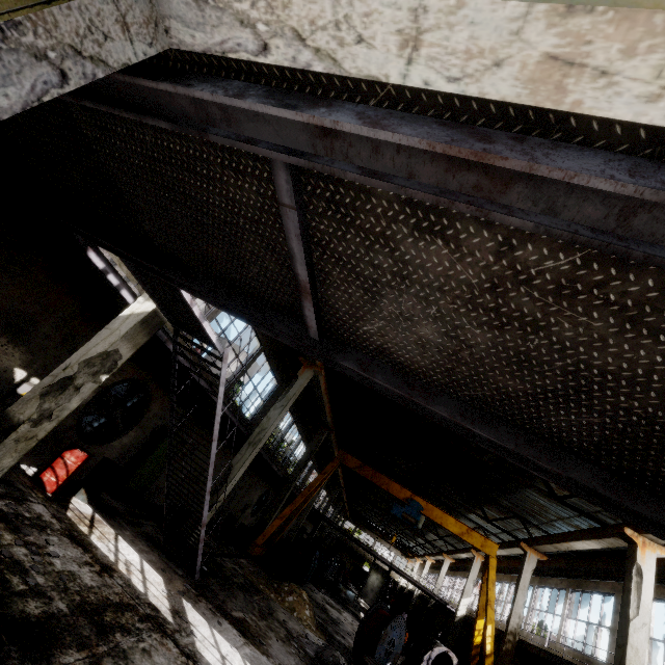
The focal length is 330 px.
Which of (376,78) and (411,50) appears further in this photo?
(376,78)

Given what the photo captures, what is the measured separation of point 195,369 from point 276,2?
8.42 metres

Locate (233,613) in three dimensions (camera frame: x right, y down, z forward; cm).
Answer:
(-255, 721, 853)

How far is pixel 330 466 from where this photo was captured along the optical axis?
19.1 metres

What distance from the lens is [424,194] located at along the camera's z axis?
4.53ft

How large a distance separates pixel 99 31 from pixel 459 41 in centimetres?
142

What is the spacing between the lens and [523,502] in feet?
58.0

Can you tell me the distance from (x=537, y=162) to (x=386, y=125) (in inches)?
22.4

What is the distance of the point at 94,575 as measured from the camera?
5852 millimetres

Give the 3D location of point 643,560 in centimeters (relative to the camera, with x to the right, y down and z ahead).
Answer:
(921, 675, 984)

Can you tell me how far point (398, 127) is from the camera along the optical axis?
129 cm

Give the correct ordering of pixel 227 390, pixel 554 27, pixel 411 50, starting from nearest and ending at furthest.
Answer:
pixel 554 27 → pixel 411 50 → pixel 227 390

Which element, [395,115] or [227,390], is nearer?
[395,115]

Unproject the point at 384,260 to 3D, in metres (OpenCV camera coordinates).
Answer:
(0.32, -0.44, 2.03)

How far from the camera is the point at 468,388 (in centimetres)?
255

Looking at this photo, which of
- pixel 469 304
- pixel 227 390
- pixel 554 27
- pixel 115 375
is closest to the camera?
pixel 554 27

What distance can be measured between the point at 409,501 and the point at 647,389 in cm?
1882

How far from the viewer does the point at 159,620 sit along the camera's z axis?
5930 mm

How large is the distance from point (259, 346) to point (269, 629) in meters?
10.1

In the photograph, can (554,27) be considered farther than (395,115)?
No

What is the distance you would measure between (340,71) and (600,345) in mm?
1724

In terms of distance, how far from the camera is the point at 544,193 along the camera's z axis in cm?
120

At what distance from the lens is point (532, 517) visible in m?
18.5
